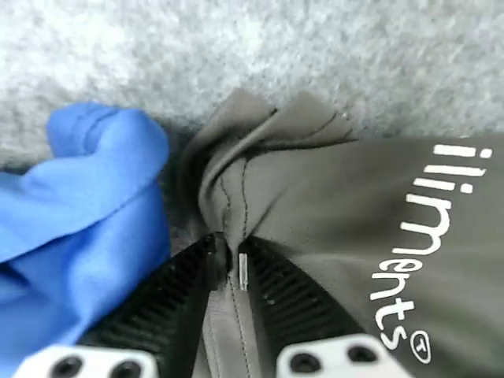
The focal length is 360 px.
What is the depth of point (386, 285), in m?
0.125
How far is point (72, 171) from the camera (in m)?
0.079
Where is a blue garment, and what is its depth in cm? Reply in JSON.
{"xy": [87, 189], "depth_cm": 8.0}
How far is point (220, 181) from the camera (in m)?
0.108
